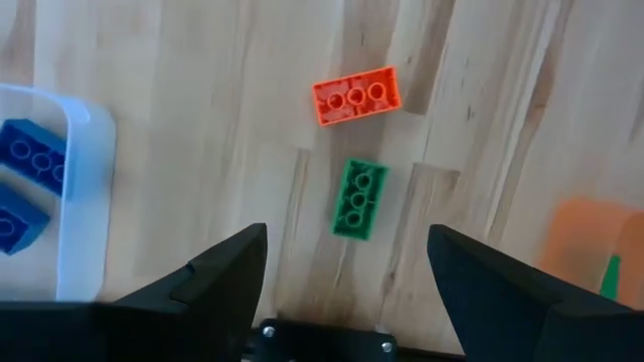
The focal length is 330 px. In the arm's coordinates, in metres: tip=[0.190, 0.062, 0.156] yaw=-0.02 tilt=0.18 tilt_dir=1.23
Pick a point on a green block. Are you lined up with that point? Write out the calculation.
Green block: at (365, 174)
Going straight down, the gripper lands at: (325, 171)
Gap right in the image: about 0.031 m
Gap up in the image: about 0.001 m
Image right, in the arm's axes = (cos(yaw), sin(yaw)) = (cos(-0.02), sin(-0.02)) = (1.000, -0.020)
Image up, in the arm's axes = (-sin(yaw), cos(yaw)) = (0.020, 1.000)
Move = gap right * image right + gap up * image up = 0.031 * (1.000, -0.020) + 0.001 * (0.020, 1.000) = (0.031, 0.000) m
Goal = tip + move = (0.190, 0.062) + (0.031, 0.000) = (0.221, 0.062) m
Distance to move = sqrt(0.031^2 + 0.000^2) = 0.031 m
Lined up (within 0.02 m)? 0.031 >= 0.02, so no
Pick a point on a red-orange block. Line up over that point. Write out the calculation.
Red-orange block: at (356, 96)
Going straight down, the gripper lands at: (325, 171)
Gap right in the image: about 0.024 m
Gap up in the image: about 0.061 m
Image right, in the arm's axes = (cos(yaw), sin(yaw)) = (cos(-0.02), sin(-0.02)) = (1.000, -0.020)
Image up, in the arm's axes = (-sin(yaw), cos(yaw)) = (0.020, 1.000)
Move = gap right * image right + gap up * image up = 0.024 * (1.000, -0.020) + 0.061 * (0.020, 1.000) = (0.025, 0.061) m
Goal = tip + move = (0.190, 0.062) + (0.025, 0.061) = (0.215, 0.123) m
Distance to move = sqrt(0.025^2 + 0.061^2) = 0.066 m
Lined up to begin with (within 0.02 m)? 0.066 >= 0.02, so no
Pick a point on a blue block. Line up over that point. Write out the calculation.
Blue block: at (32, 147)
Going straight down, the gripper lands at: (325, 171)
Gap right in the image: about -0.217 m
Gap up in the image: about 0.026 m
Image right, in the arm's axes = (cos(yaw), sin(yaw)) = (cos(-0.02), sin(-0.02)) = (1.000, -0.020)
Image up, in the arm's axes = (-sin(yaw), cos(yaw)) = (0.020, 1.000)
Move = gap right * image right + gap up * image up = -0.217 * (1.000, -0.020) + 0.026 * (0.020, 1.000) = (-0.216, 0.030) m
Goal = tip + move = (0.190, 0.062) + (-0.216, 0.030) = (-0.026, 0.092) m
Distance to move = sqrt((-0.216)^2 + 0.030^2) = 0.218 m
Lined up to begin with (within 0.02 m)? 0.218 >= 0.02, so no
